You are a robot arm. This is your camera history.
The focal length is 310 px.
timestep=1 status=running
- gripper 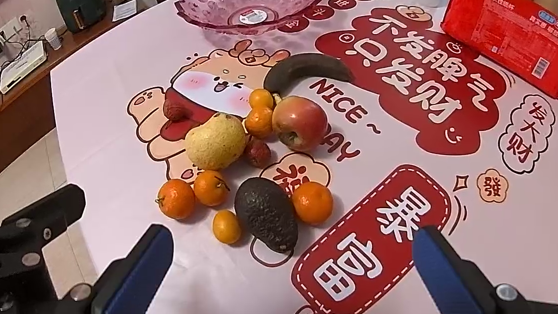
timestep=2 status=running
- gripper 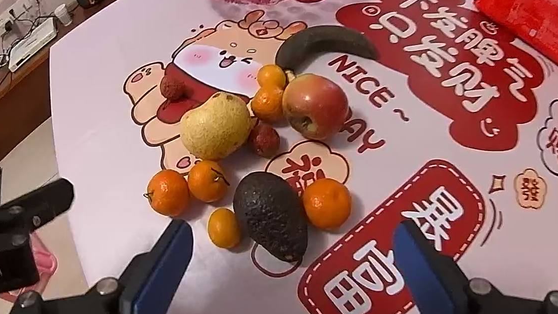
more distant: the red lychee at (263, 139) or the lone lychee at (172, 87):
The lone lychee
